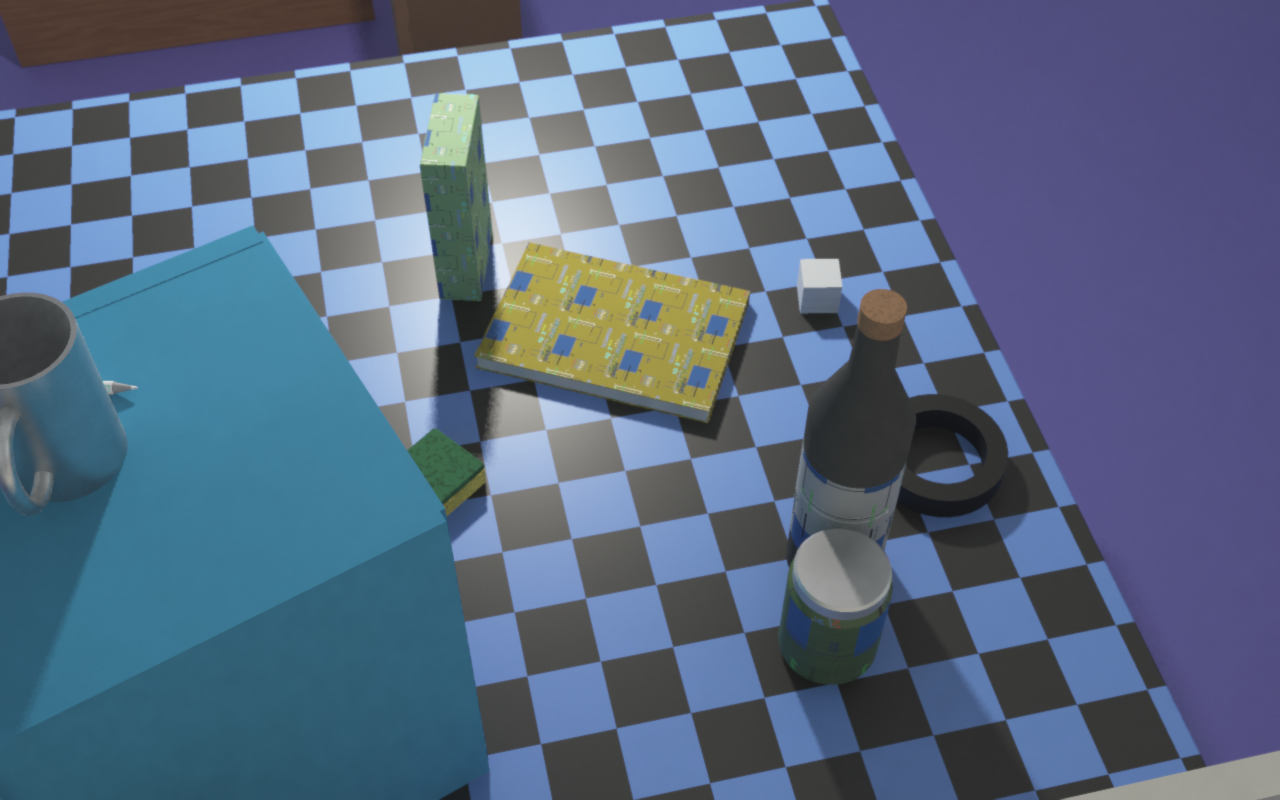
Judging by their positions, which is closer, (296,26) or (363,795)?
(363,795)

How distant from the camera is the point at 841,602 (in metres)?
1.042

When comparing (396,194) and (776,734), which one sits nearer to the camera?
(776,734)

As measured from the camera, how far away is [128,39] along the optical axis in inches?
113.92

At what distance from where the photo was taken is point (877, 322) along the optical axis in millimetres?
950

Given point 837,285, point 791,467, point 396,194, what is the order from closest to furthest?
point 791,467 < point 837,285 < point 396,194

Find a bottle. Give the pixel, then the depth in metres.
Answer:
(857, 434), 1.017 metres

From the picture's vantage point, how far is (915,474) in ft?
3.989

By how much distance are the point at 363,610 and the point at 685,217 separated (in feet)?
2.268

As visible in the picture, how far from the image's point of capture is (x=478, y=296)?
1.358 meters

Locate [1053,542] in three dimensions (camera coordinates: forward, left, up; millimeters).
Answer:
(1204, -335, -115)

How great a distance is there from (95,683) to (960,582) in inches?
26.71

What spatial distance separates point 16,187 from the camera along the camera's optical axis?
1.453m

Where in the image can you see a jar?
[835,606]

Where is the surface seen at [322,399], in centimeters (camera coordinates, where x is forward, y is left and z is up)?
(87.7, 18.7, 0.0)

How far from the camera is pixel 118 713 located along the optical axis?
0.779 metres

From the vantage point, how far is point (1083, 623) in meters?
1.158

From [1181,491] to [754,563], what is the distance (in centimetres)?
132.3

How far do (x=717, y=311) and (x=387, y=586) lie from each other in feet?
1.876
